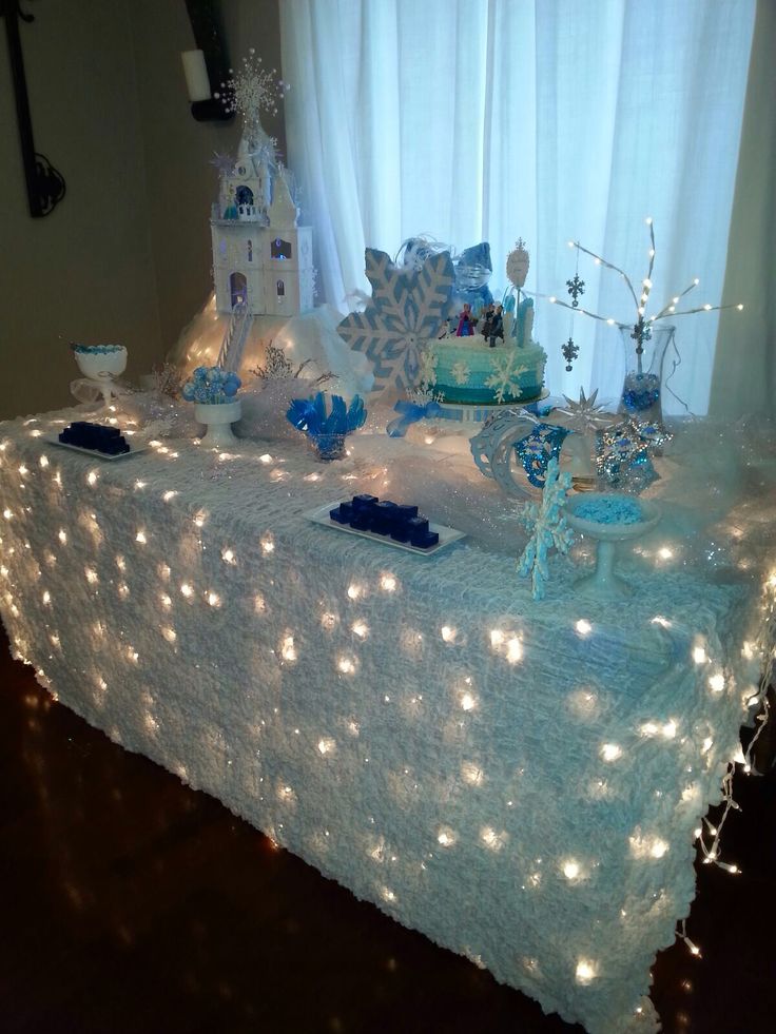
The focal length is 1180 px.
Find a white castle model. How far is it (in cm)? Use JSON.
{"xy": [260, 237], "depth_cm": 303.6}
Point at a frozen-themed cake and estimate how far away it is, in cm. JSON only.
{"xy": [485, 370], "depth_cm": 239.5}
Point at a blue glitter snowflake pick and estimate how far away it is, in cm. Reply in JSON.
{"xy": [545, 529], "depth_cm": 199.8}
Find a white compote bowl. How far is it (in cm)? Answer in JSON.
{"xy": [608, 538], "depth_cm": 194.4}
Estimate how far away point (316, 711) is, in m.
2.29
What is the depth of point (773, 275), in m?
2.56
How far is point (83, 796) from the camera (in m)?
2.67
